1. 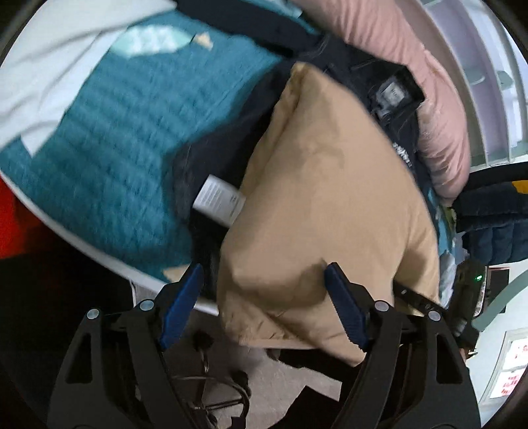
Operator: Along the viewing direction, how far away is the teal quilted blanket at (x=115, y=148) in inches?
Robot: The range from the camera to the teal quilted blanket at (x=115, y=148) is 4.5 inches.
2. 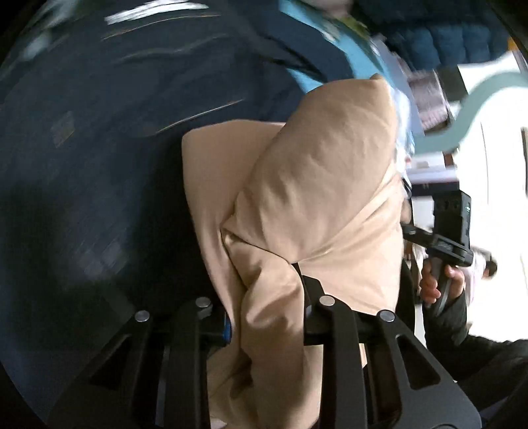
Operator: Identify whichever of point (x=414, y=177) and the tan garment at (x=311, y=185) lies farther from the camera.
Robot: From the camera's viewpoint, the farther of point (x=414, y=177) and the tan garment at (x=311, y=185) is point (x=414, y=177).
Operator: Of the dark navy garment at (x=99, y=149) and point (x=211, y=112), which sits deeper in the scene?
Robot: Of the dark navy garment at (x=99, y=149) and point (x=211, y=112), the more distant from the viewpoint is point (x=211, y=112).
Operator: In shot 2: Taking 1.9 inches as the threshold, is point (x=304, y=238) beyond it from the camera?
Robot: Yes
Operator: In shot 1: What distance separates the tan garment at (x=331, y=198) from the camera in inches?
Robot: The tan garment at (x=331, y=198) sits 5.1 inches from the camera.
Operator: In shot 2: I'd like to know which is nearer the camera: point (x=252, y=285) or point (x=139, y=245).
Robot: The nearer to the camera, of point (x=252, y=285) and point (x=139, y=245), is point (x=252, y=285).
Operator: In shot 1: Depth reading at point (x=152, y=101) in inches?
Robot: From the lens, point (x=152, y=101) is about 5.2 inches away.
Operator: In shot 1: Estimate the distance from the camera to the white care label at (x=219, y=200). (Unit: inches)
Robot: The z-distance from the camera to the white care label at (x=219, y=200) is 5.5 inches.
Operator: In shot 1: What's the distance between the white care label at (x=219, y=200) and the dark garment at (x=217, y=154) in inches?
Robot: Straight-line distance, the white care label at (x=219, y=200) to the dark garment at (x=217, y=154): 1.4 inches.
